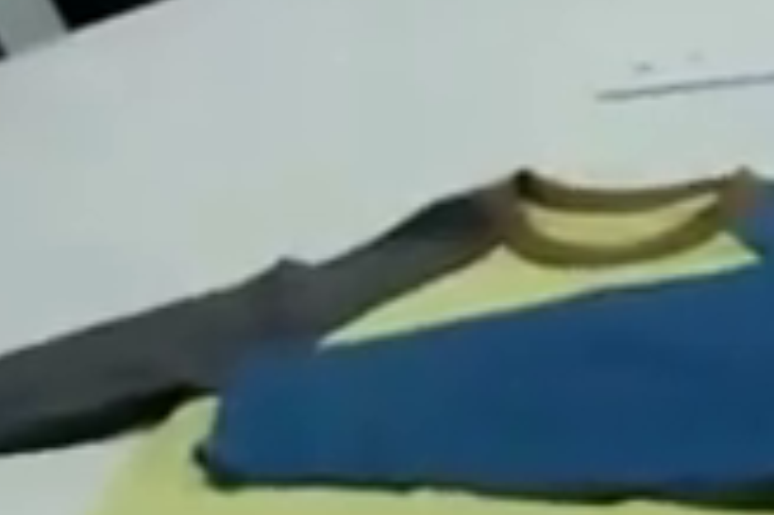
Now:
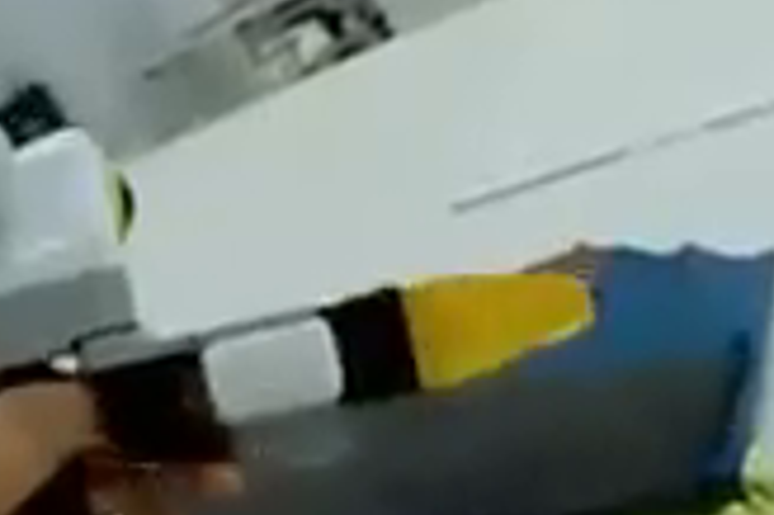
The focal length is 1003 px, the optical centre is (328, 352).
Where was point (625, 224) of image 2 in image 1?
out of view
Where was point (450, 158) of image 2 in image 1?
[592, 38]
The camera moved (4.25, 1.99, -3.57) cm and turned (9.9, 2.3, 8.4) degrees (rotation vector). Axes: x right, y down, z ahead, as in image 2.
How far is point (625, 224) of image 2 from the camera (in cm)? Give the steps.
Match in image 1: out of view, so can't triangulate
Depth by eye ≈ 52.2 cm
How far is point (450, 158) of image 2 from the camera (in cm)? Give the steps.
Match in image 1: (592, 38)
Lens distortion: too large to triangulate
Depth by eye ≈ 75.3 cm
